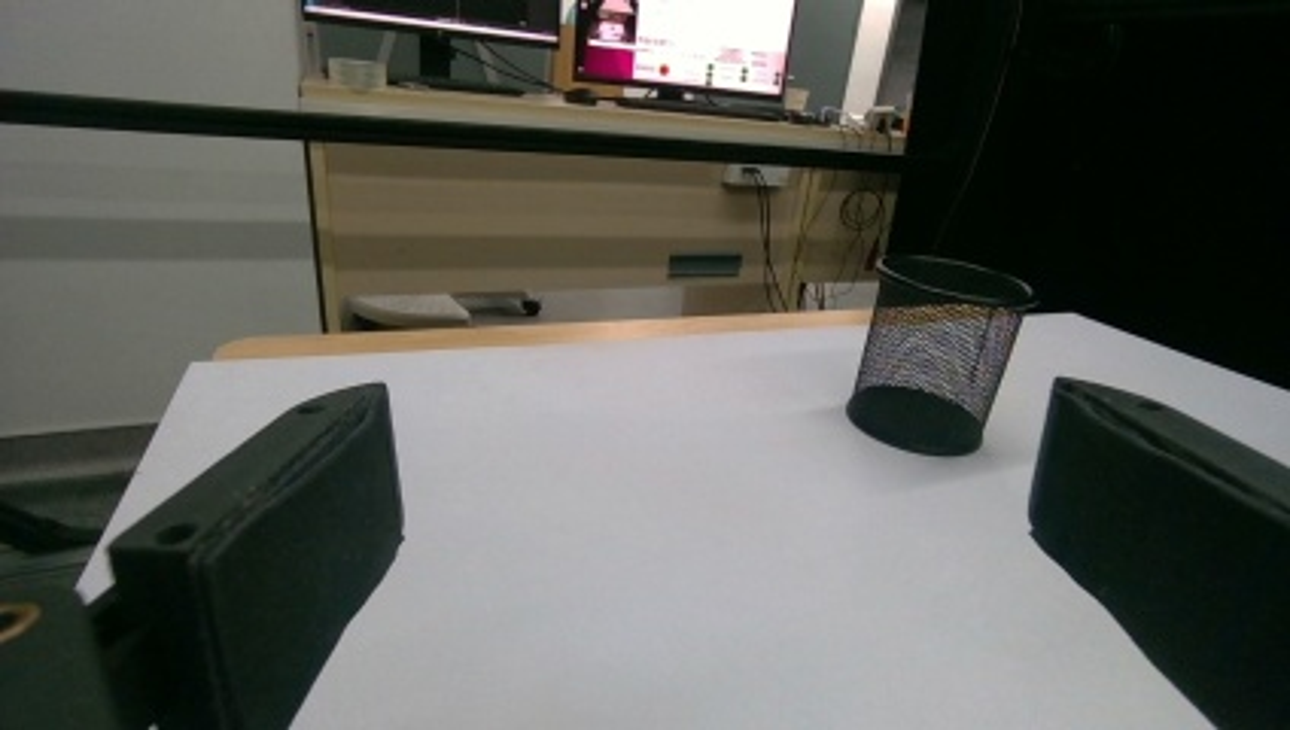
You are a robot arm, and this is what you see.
- Depth of the cup seen at (950, 305) from the viewer? Answer in centimeters. Answer in JSON.
- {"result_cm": 35.1}
- I'm curious how long the cup seen at (950, 305) is. Answer in centimeters. Answer in JSON.
- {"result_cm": 12.4}
